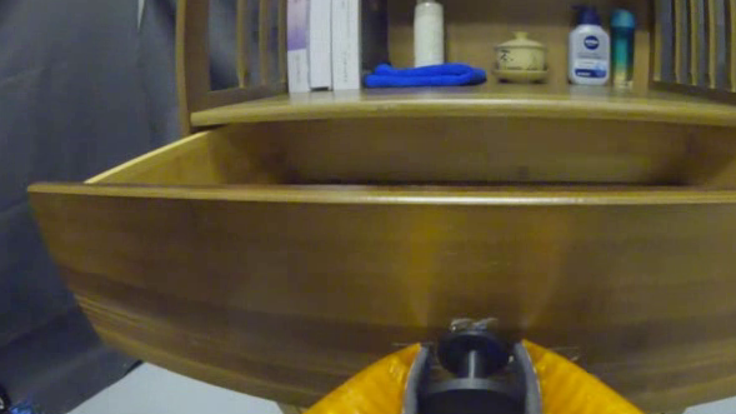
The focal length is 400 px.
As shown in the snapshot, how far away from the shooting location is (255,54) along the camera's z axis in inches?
17.93

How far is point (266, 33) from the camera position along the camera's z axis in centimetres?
45.0

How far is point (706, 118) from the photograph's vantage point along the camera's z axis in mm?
215

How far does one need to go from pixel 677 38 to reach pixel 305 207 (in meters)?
0.53

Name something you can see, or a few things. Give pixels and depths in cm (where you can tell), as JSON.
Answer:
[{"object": "dark knob", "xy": [471, 353]}, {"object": "table", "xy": [485, 104], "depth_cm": 26.9}, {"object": "drawer", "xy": [480, 269], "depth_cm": 13.7}]

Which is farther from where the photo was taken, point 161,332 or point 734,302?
point 161,332

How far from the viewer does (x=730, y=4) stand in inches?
8.72

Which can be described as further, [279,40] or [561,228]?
[279,40]

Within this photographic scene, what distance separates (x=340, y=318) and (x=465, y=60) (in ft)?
1.78

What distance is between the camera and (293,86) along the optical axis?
20.24 inches

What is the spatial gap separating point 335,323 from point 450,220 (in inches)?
2.92

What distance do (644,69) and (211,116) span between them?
23.78 inches

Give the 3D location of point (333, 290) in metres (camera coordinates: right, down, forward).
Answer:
(-0.015, 0.038, 0.159)

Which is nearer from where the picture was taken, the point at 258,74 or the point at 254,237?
the point at 254,237

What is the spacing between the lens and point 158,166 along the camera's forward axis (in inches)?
11.26

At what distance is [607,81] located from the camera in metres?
0.50

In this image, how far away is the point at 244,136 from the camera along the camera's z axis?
0.39 m

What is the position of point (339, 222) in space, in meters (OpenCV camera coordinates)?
(-0.011, 0.006, 0.146)
